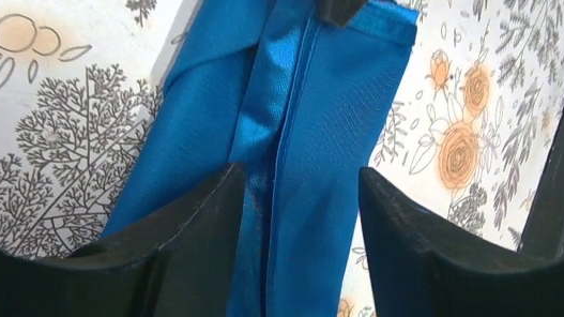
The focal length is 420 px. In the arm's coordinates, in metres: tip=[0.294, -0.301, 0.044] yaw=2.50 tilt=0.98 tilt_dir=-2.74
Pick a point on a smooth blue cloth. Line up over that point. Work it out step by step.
Smooth blue cloth: at (274, 90)
Where the gripper would land: (284, 170)
Error right in the picture ≈ -0.005 m
Error up in the picture ≈ 0.030 m
Picture right, in the arm's axes = (cos(yaw), sin(yaw)) = (cos(2.50), sin(2.50)) = (-0.801, 0.598)
Picture up, in the arm's axes = (-sin(yaw), cos(yaw)) = (-0.598, -0.801)
Move = error right · picture right + error up · picture up = -0.005 · (-0.801, 0.598) + 0.030 · (-0.598, -0.801) = (-0.014, -0.027) m
New position = tip + move = (0.294, -0.301) + (-0.014, -0.027) = (0.280, -0.328) m
Distance to move = √((-0.014)² + (-0.027)²) = 0.030 m
Lined up already (within 0.02 m)? 0.030 ≥ 0.02, so no
